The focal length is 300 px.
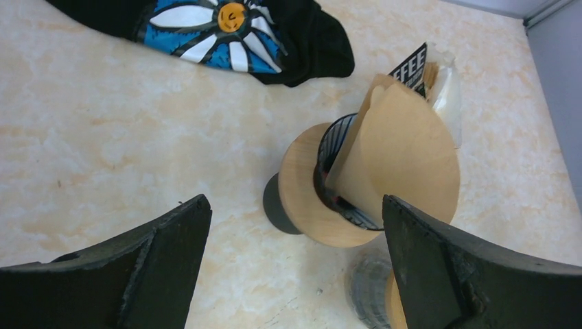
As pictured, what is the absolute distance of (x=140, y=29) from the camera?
14.74 inches

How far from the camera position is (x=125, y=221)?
340mm

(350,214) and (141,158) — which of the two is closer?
(350,214)

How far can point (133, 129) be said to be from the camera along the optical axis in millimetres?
367

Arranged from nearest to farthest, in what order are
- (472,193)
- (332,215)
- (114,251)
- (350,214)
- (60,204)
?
(114,251)
(350,214)
(332,215)
(60,204)
(472,193)

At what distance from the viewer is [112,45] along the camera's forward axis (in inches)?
15.15

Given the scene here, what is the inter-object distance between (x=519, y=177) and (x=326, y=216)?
0.510m

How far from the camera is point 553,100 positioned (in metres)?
0.687

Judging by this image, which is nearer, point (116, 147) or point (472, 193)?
point (116, 147)

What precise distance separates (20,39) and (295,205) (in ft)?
1.278

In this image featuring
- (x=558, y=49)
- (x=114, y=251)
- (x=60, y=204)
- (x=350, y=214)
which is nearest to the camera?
(x=114, y=251)

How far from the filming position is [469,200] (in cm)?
51.5

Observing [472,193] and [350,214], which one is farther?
[472,193]

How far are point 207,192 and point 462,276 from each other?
0.339m

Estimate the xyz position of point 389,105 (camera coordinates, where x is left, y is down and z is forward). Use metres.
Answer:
(-0.066, -0.042, 0.207)

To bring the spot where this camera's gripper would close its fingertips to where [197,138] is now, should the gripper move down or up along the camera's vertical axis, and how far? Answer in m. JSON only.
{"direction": "up", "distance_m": 0.054}

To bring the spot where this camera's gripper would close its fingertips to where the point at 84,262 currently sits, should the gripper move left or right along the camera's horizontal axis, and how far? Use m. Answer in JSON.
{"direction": "left", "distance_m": 0.049}

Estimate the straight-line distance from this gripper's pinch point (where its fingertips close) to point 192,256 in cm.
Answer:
5.4

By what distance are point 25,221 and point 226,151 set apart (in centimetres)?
22.6

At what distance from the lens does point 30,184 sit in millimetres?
319

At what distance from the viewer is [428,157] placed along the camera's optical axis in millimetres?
218

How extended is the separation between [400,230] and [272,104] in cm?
34.6

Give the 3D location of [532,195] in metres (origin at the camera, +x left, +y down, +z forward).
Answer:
(-0.461, 0.059, 0.571)

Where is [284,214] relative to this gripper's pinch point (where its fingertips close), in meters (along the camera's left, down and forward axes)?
(0.014, 0.043, 0.222)

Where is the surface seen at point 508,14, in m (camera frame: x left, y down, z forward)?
(-0.520, -0.368, 0.718)

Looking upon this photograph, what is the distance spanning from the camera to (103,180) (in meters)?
0.343

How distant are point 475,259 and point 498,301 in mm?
11
